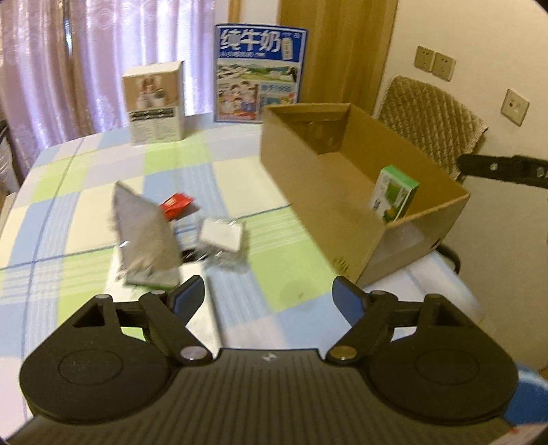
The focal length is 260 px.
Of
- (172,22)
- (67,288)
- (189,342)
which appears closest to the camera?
(189,342)

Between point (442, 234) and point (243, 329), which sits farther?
point (442, 234)

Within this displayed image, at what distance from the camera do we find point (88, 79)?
0.98 meters

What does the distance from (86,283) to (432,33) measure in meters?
1.16

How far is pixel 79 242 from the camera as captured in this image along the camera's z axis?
1.096ft

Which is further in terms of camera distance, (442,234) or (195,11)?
(195,11)

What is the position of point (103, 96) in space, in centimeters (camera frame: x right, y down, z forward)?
(-94.4, -69.0, 110.7)

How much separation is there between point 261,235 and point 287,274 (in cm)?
7.9

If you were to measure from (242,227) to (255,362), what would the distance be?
0.31m

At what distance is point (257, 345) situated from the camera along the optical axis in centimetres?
26.4

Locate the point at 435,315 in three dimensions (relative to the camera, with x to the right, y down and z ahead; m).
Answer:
(0.062, 0.036, 0.075)

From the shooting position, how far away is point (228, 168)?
1.667 ft

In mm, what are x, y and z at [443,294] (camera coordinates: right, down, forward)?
(273, 120, 321)

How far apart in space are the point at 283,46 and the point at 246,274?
0.53m

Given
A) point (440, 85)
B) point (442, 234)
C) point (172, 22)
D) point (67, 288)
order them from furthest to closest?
point (172, 22)
point (440, 85)
point (442, 234)
point (67, 288)

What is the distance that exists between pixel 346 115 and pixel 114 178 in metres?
0.52

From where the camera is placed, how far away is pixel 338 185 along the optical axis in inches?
11.36

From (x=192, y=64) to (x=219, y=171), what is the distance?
3.695ft

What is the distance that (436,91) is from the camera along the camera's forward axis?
642 mm

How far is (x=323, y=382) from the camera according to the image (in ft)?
0.16

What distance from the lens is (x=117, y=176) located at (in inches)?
18.20

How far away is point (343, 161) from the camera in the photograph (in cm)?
56.7

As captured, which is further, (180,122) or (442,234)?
(180,122)
